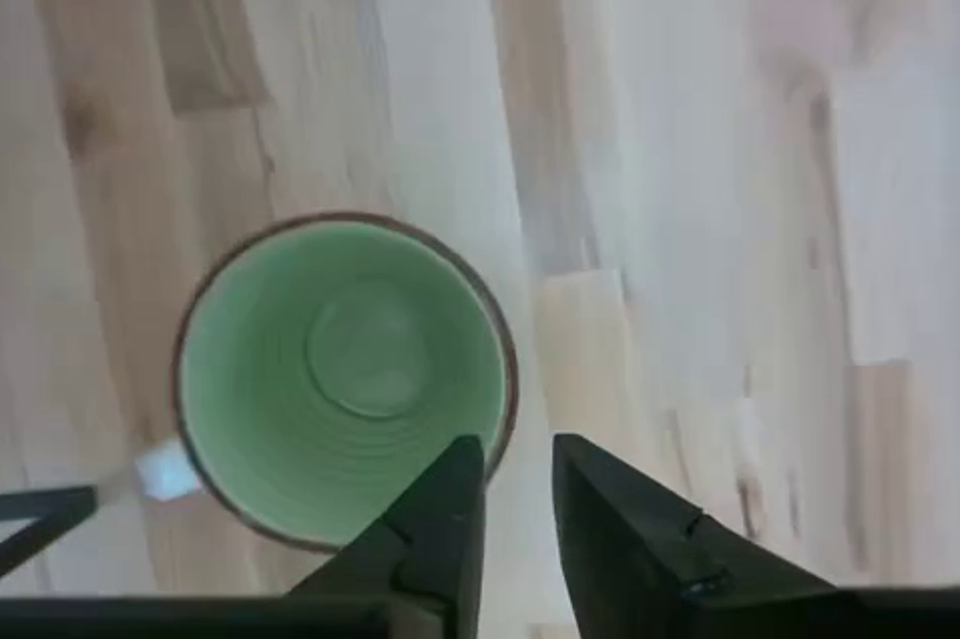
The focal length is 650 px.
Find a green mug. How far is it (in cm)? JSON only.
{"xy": [346, 364], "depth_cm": 25.6}
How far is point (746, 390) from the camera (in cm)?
27.4
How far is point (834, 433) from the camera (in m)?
0.277
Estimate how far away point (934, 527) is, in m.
0.282
